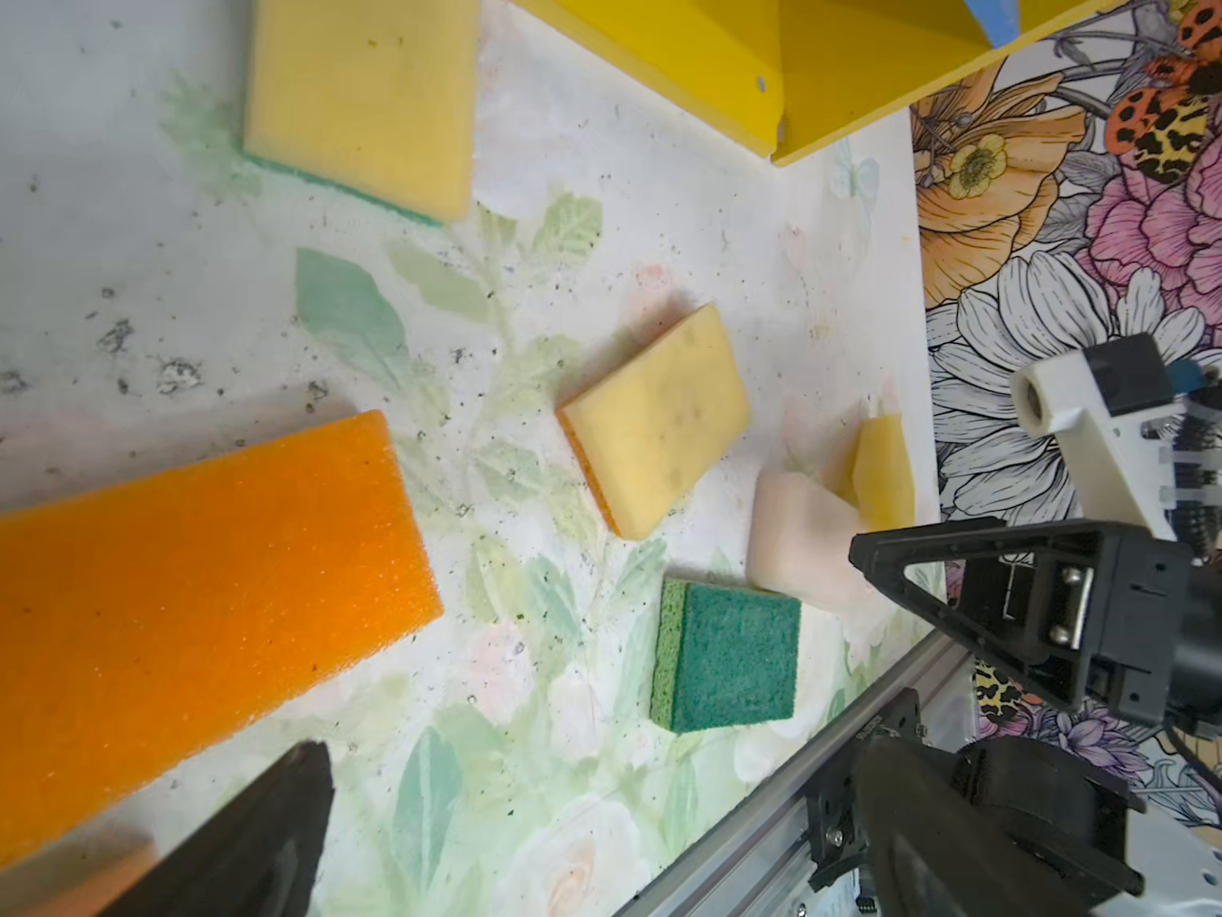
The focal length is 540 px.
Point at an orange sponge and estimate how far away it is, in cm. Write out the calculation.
Pixel: (77, 636)
Edges: (105, 489), (186, 755)
Apparent span = sqrt((186 - 105)^2 + (755 - 489)^2) = 278 px
True span ≈ 6.6 cm
Distance from the camera = focal length * true span / apparent span = 540 * 6.6 / 278 = 12.8 cm
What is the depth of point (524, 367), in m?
0.24
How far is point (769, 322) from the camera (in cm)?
37.9
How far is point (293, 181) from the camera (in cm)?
18.1
